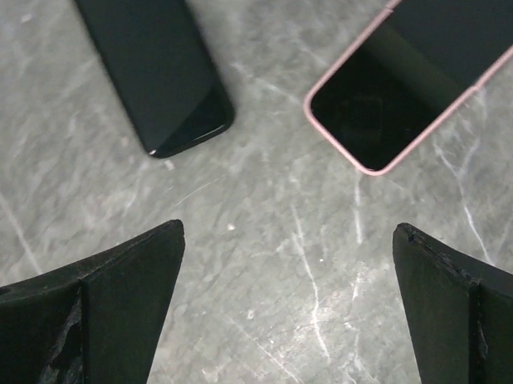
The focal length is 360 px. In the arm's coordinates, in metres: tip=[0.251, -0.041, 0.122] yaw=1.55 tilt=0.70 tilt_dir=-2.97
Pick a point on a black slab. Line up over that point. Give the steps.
Black slab: pixel (151, 65)
Spot straight below the gripper: (321, 179)
Offset right in the image: about -0.120 m
Offset up in the image: about 0.082 m
Image right, in the arm's axes = (cos(yaw), sin(yaw)) = (cos(1.55), sin(1.55)) = (0.021, 1.000)
Image up, in the arm's axes = (-sin(yaw), cos(yaw)) = (-1.000, 0.021)
Move = offset right * image right + offset up * image up = -0.120 * (0.021, 1.000) + 0.082 * (-1.000, 0.021) = (-0.085, -0.118) m
Target = tip + move = (0.251, -0.041) + (-0.085, -0.118) = (0.166, -0.159) m
Length of the move = sqrt((-0.085)^2 + (-0.118)^2) = 0.145 m
Lined up already (within 0.02 m)? 0.145 >= 0.02, so no
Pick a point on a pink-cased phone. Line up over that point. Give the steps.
Pink-cased phone: pixel (425, 73)
Spot straight below the gripper: (321, 179)
Offset right in the image: about 0.069 m
Offset up in the image: about 0.072 m
Image right, in the arm's axes = (cos(yaw), sin(yaw)) = (cos(1.55), sin(1.55)) = (0.021, 1.000)
Image up, in the arm's axes = (-sin(yaw), cos(yaw)) = (-1.000, 0.021)
Move = offset right * image right + offset up * image up = 0.069 * (0.021, 1.000) + 0.072 * (-1.000, 0.021) = (-0.071, 0.071) m
Target = tip + move = (0.251, -0.041) + (-0.071, 0.071) = (0.180, 0.030) m
Length of the move = sqrt((-0.071)^2 + 0.071^2) = 0.100 m
Lined up already (within 0.02 m)? 0.100 >= 0.02, so no
